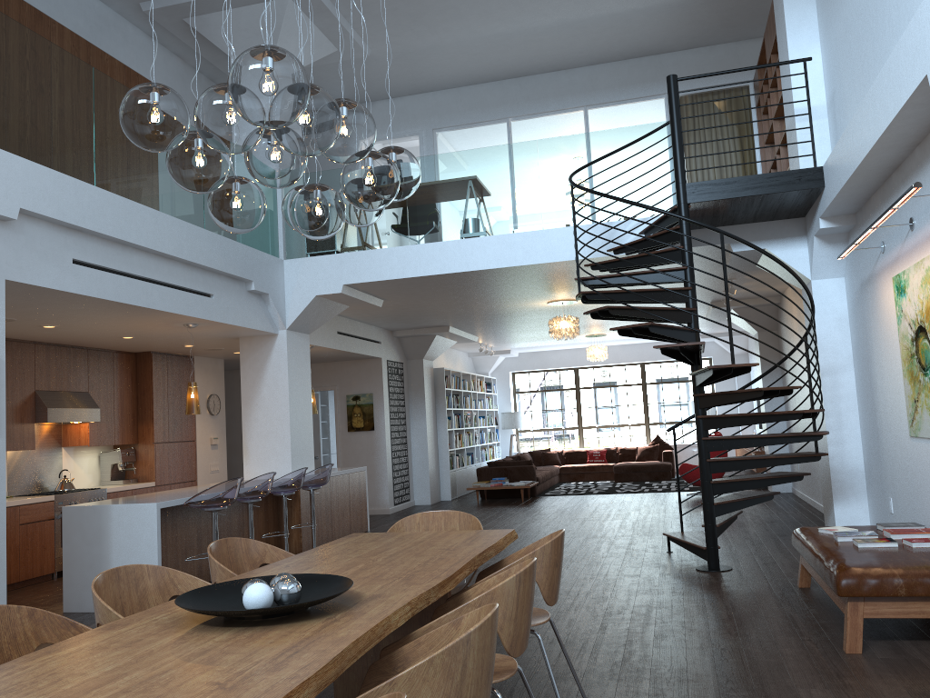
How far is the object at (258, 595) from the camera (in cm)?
266.1
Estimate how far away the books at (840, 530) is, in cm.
556.7
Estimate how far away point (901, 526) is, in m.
5.485
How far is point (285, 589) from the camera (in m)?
2.667
